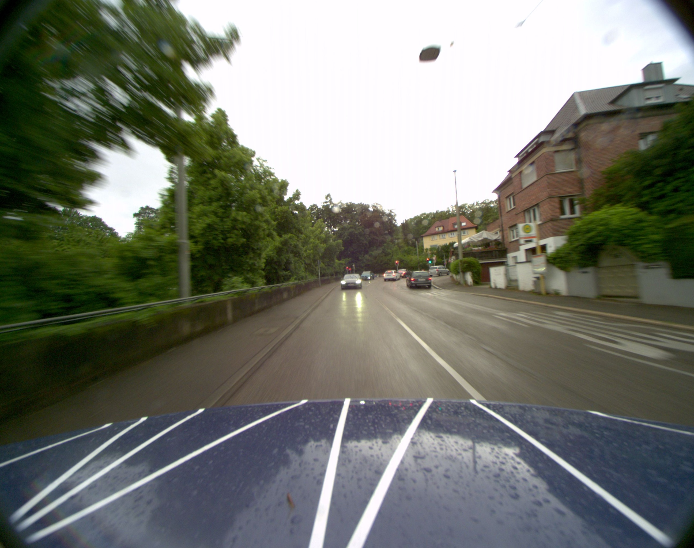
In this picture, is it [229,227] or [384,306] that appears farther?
[384,306]

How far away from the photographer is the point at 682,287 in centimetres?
659

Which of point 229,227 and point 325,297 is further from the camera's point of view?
point 325,297

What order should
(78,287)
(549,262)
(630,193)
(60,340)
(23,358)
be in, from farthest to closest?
(630,193) → (549,262) → (78,287) → (60,340) → (23,358)

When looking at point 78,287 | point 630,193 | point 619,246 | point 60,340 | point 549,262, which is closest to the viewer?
point 60,340

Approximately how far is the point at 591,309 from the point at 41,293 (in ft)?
45.1

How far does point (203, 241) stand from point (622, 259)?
14434 millimetres

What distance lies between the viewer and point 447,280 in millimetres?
26049

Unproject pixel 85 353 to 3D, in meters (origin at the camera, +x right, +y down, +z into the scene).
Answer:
(-3.51, 1.03, 3.25)

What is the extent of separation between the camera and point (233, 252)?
40.8ft

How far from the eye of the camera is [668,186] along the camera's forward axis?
9.95 m

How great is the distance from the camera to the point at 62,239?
3482 mm

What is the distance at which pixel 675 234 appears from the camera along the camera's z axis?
6603 mm

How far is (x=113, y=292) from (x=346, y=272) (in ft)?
225

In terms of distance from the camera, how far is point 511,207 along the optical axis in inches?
887

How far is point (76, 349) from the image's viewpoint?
3.14 meters

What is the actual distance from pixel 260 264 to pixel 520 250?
21456 mm

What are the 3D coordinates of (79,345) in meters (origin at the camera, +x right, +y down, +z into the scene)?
(-3.49, 0.89, 3.17)

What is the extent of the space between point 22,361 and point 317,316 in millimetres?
7330

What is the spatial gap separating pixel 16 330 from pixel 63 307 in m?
1.50

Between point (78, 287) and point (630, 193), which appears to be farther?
point (630, 193)

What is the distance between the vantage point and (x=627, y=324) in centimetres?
623

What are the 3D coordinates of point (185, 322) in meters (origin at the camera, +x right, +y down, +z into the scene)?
(-3.50, 0.99, 5.23)
